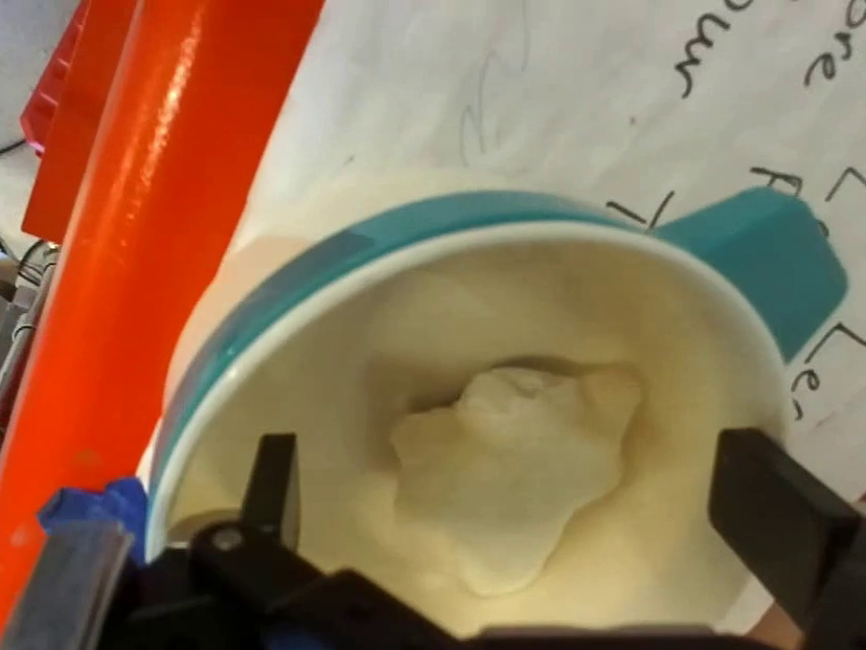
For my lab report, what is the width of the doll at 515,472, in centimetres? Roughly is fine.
6 cm.
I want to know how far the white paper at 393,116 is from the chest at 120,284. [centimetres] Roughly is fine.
7 cm.
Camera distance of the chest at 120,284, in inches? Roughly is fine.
7 in.
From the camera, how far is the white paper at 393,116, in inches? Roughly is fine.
6 in.
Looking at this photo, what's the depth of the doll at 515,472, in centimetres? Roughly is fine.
19 cm.
